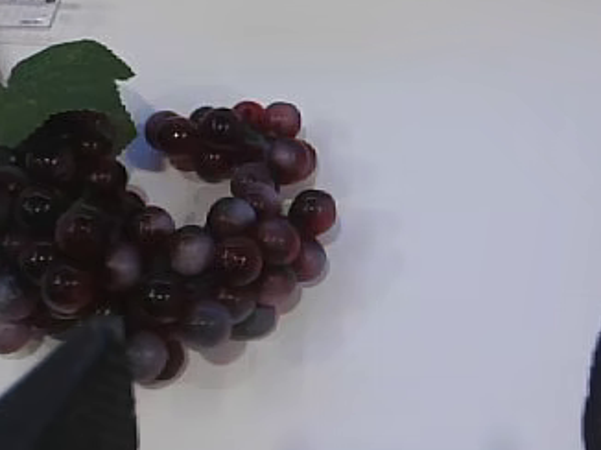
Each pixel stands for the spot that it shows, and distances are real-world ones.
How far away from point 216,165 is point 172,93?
6.2cm

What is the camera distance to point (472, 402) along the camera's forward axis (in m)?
0.346

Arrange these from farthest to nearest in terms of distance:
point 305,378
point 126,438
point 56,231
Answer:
1. point 305,378
2. point 56,231
3. point 126,438

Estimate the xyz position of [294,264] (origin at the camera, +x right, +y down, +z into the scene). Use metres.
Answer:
(-0.002, 0.015, 0.352)

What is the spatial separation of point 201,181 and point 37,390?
310mm

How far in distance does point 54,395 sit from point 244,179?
27.1 cm

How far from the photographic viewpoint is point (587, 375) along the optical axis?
1.143 ft

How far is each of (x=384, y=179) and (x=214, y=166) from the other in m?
0.075

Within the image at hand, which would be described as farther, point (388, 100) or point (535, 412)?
point (388, 100)

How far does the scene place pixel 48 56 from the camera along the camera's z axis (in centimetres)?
37.8

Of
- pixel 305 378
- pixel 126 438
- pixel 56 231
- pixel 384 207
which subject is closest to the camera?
pixel 126 438

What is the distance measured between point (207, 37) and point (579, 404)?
251mm

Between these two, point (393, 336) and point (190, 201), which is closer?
point (393, 336)

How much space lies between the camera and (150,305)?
0.326 m

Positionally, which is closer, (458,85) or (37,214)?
(37,214)

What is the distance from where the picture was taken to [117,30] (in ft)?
1.522

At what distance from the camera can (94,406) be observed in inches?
4.17

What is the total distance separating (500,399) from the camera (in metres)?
0.346

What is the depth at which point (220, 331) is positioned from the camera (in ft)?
1.056

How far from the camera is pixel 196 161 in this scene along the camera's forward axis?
1.303 ft

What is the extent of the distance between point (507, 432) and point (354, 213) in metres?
0.112

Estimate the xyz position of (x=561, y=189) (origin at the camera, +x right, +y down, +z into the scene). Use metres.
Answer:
(0.116, -0.016, 0.396)

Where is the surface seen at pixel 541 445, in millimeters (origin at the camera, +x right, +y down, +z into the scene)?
(88, 80, 336)
